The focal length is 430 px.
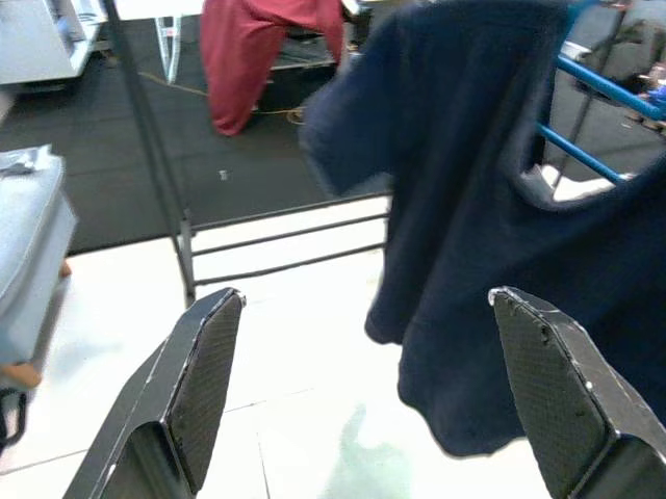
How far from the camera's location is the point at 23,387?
0.826 m

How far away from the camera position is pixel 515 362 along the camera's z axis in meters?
0.096

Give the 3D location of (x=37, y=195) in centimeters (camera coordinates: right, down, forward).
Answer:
(-61.4, -10.6, 86.5)

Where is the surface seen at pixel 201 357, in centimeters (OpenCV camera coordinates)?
(-2.6, 2.1, 8.0)

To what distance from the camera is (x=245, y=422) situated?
0.814 m

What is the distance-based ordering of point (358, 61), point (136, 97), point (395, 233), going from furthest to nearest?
point (136, 97) → point (395, 233) → point (358, 61)

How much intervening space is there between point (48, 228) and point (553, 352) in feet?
3.422

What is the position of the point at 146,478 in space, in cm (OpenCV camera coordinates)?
(-3.0, 3.7, 6.7)

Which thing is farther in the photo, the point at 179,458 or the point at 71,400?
the point at 71,400

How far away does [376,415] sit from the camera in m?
0.842

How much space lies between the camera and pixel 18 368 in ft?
2.607

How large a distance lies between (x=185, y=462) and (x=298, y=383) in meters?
0.844

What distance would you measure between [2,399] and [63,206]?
16.73 inches

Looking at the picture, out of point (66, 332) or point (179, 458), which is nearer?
point (179, 458)

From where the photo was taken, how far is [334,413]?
2.758 feet

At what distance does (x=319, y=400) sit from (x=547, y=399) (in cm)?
82.6

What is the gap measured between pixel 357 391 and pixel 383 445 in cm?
11.7

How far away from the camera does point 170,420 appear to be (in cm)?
6.8

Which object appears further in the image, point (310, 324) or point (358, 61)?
point (310, 324)

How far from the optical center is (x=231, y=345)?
0.324 ft

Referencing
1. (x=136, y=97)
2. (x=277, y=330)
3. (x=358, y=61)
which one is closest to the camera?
(x=358, y=61)

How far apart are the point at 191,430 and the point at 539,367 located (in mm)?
69

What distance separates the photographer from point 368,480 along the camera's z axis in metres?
0.755
